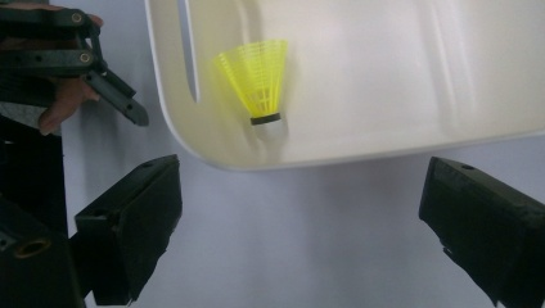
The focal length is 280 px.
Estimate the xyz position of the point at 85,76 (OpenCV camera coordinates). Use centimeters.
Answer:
(-10.7, -4.5, 16.0)

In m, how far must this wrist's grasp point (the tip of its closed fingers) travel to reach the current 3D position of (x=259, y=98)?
0.15

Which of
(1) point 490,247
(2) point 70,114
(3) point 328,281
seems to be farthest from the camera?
(3) point 328,281

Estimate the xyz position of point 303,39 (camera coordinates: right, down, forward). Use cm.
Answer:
(3.2, -11.4, 27.6)

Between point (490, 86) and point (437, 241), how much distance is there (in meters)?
0.16

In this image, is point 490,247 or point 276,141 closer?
point 490,247

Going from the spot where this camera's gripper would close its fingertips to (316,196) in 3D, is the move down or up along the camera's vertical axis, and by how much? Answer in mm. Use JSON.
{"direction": "down", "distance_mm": 34}

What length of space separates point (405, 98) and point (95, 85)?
253 millimetres

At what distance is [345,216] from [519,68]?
219 millimetres

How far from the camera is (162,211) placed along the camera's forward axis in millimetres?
77

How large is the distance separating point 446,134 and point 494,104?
0.05 meters

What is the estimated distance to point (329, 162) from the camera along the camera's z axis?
0.724 ft

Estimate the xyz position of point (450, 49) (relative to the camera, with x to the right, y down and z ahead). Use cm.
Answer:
(17.4, -10.2, 27.0)

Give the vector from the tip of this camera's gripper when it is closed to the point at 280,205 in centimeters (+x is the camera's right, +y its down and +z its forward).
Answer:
(-0.1, 4.2, 15.0)

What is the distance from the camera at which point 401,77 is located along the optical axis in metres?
0.27

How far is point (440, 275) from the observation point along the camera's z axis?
253 millimetres

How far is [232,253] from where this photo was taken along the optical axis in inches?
10.17

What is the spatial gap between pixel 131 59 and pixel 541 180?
40.9 centimetres

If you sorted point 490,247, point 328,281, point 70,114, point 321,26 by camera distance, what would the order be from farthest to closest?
point 321,26, point 328,281, point 70,114, point 490,247

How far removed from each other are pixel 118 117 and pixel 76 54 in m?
0.12

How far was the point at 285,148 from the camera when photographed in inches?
10.48

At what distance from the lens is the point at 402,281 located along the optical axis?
25.3 centimetres

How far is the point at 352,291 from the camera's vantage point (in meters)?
0.25

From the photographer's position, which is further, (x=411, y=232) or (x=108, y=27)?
(x=108, y=27)

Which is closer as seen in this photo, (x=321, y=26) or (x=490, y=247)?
(x=490, y=247)

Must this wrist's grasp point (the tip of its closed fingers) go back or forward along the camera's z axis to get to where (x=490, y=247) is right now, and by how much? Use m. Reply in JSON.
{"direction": "back", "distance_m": 0.046}

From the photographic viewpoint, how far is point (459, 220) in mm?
75
